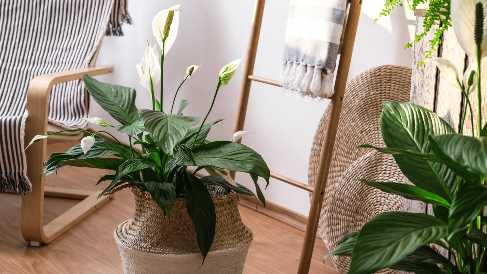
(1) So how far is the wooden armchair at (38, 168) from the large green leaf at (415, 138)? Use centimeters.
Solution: 117.6
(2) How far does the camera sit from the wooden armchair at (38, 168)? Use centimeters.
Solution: 173.3
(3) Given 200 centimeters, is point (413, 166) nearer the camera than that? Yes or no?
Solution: Yes
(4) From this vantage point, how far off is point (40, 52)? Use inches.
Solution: 86.9
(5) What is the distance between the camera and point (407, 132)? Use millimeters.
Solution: 1167
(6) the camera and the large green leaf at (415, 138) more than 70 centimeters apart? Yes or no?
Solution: Yes
